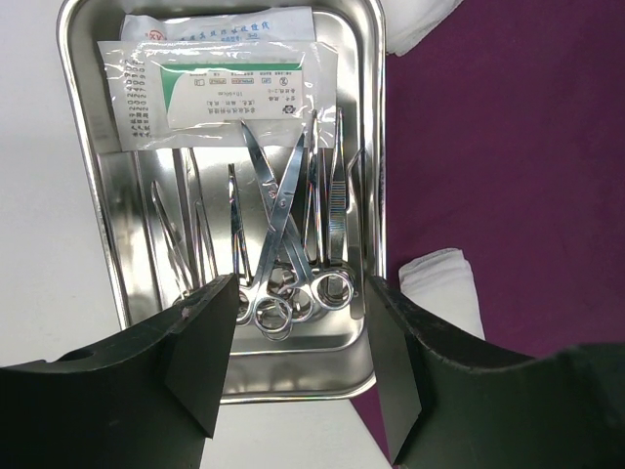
[request] What's the range from the camera to the spot at (460,255)?
(A) 6.6 inches
(B) 10.2 inches
(C) 4.3 inches
[reply] B
[request] Which object lies further away from the lens, the spot at (372,41) or the spot at (481,241)?
(A) the spot at (372,41)
(B) the spot at (481,241)
[reply] B
[request] What is the true 3D distance from the spot at (78,21) to the spot at (167,346)?
(A) 7.4 inches
(B) 4.3 inches
(C) 12.8 inches
[reply] A
[request] What's the length of the vector from the spot at (481,241) to the spot at (460,255)?
[reply] 0.7 inches
[request] How far is the spot at (167,346) from me, looking through this camera?
(A) 2.1 inches
(B) 3.2 inches
(C) 5.1 inches
[reply] B
